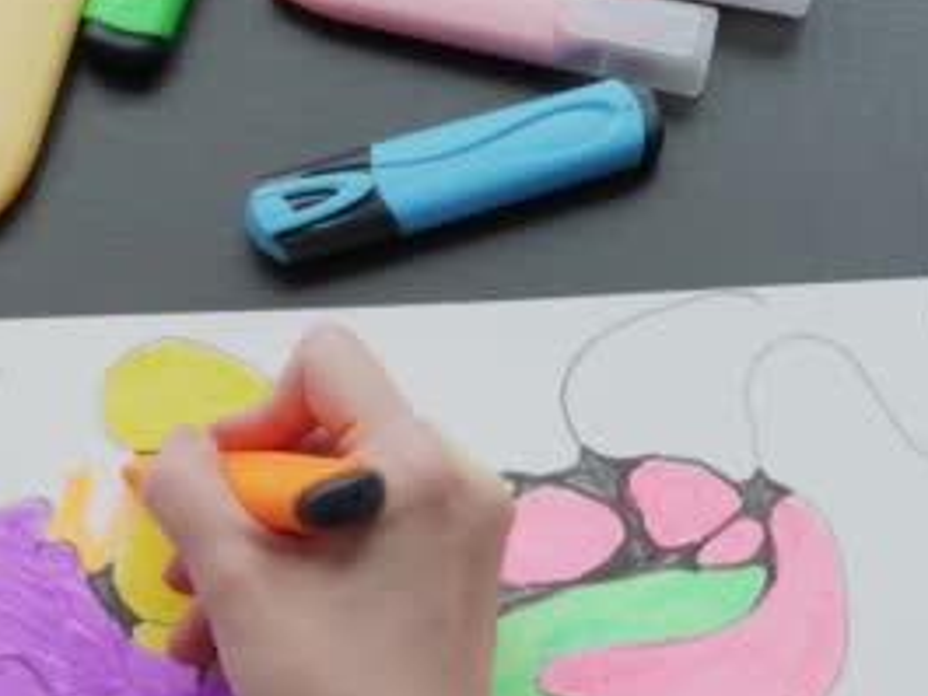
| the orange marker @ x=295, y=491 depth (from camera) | 65 cm |
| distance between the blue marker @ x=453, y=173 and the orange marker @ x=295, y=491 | 11 cm |
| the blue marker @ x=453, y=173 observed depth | 72 cm |
